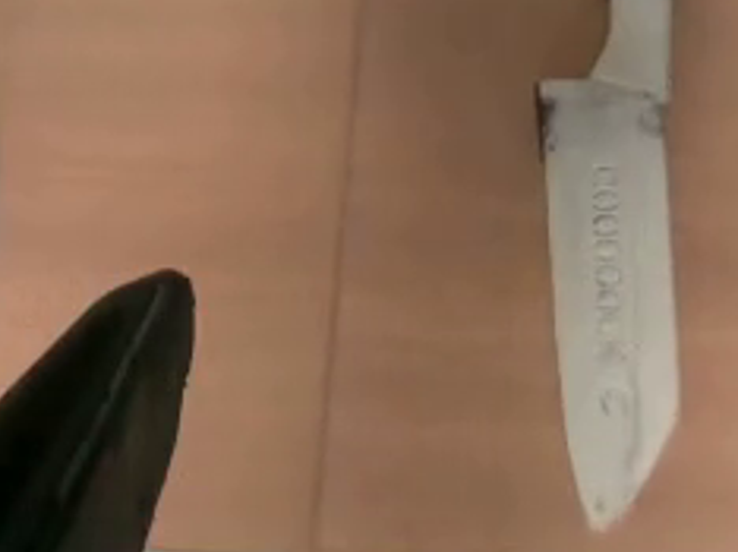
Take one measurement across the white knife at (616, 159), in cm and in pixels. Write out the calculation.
True size ~ 4.4 cm
Edges: (544, 159), (667, 159)
Size in the image = 667 - 544 = 123 px
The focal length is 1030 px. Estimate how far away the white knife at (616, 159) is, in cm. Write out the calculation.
Distance = focal length * true size / size in the image = 1030 * 4.4 / 123 = 36.8 cm
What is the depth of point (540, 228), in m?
0.374
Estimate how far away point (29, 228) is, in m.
0.391
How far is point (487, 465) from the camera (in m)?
0.356
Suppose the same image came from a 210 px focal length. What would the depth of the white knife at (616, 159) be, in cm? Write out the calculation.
Distance = focal length * true size / size in the image = 210 * 4.4 / 123 = 7.5 cm
